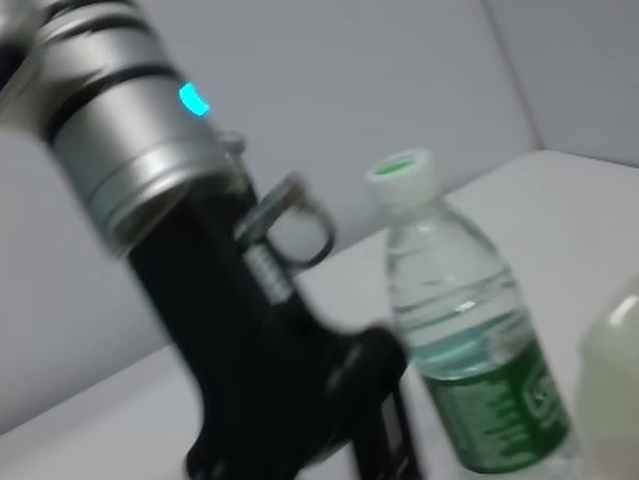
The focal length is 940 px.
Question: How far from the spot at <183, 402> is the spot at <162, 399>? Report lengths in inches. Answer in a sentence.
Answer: A straight line from the spot at <162, 399> to the spot at <183, 402> would be 1 in long.

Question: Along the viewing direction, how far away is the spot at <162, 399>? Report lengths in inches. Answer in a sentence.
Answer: The spot at <162, 399> lies at roughly 29 in from the camera.

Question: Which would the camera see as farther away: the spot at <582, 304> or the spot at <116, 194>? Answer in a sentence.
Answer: Checking the spot at <582, 304> against the spot at <116, 194>, the farther from the camera turns out to be the spot at <582, 304>.

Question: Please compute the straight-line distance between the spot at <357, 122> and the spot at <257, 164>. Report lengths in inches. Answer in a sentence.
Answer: The vector from the spot at <357, 122> to the spot at <257, 164> has a length of 4 in.

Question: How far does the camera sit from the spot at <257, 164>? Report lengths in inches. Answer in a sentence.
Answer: The camera is separated from the spot at <257, 164> by 34 in.

